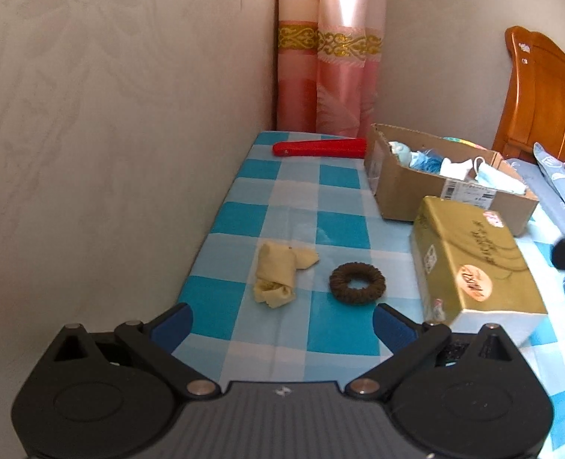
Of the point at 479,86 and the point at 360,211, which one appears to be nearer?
the point at 360,211

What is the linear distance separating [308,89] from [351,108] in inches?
4.40

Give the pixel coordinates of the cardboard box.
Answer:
(405, 183)

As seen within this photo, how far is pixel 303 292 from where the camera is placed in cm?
22.5

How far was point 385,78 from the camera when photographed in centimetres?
94.5

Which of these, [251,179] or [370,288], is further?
[251,179]

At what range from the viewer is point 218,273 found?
0.784 ft

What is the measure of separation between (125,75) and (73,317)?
123mm

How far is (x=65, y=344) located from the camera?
0.223 feet

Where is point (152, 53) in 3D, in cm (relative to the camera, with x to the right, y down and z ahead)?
(-7.9, -10.8, 13.0)

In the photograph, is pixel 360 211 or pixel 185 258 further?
pixel 360 211

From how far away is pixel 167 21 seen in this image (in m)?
0.133

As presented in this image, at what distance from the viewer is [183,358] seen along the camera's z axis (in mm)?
176

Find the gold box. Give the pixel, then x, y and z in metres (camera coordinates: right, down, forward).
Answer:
(469,258), at (0.138, 0.020, 0.171)

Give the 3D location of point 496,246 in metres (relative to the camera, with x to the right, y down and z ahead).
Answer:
(0.179, 0.012, 0.182)

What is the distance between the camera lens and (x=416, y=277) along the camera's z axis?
236 mm

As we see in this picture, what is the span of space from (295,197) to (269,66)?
0.339 metres

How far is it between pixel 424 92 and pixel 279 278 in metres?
1.130

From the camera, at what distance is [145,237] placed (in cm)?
16.2
